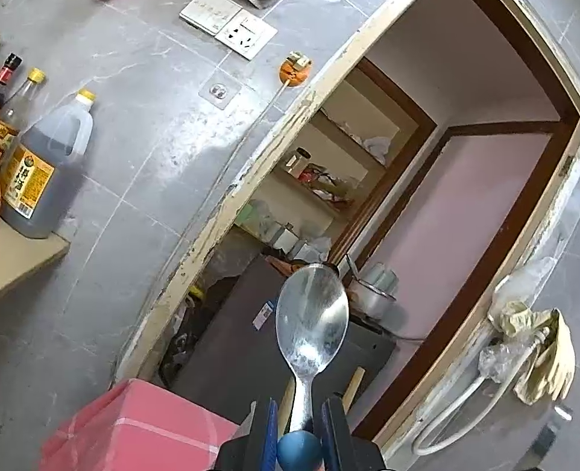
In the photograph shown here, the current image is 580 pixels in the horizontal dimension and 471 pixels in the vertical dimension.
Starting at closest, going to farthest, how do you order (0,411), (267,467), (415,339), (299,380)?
(267,467) → (299,380) → (0,411) → (415,339)

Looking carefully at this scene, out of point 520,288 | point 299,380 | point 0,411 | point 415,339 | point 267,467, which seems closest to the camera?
point 267,467

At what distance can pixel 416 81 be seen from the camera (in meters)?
2.038

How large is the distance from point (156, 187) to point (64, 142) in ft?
0.631

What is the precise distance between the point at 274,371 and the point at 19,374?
2.639 feet

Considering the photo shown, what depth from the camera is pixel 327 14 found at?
668mm

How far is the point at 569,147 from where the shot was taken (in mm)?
948

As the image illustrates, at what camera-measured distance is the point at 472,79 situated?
180.2 centimetres

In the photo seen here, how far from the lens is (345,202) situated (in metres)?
2.168

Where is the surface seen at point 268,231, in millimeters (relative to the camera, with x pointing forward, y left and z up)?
(2011, 115, 22)

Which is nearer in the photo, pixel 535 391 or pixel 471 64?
pixel 535 391

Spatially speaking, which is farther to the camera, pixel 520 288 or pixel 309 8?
pixel 520 288

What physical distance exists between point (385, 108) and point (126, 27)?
184.2cm

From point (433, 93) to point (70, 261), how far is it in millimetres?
2157

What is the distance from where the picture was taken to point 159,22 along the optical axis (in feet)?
1.932

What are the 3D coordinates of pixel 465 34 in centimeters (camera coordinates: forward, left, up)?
(155.6, -86.0, 108.5)

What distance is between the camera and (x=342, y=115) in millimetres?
2120

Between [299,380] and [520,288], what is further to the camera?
[520,288]

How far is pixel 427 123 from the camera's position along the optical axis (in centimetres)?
209.8

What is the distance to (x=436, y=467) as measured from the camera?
83.4 centimetres

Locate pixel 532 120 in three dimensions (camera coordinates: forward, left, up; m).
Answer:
(1.421, -1.106, 0.607)

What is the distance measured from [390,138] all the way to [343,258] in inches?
31.97

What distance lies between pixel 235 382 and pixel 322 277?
1121mm
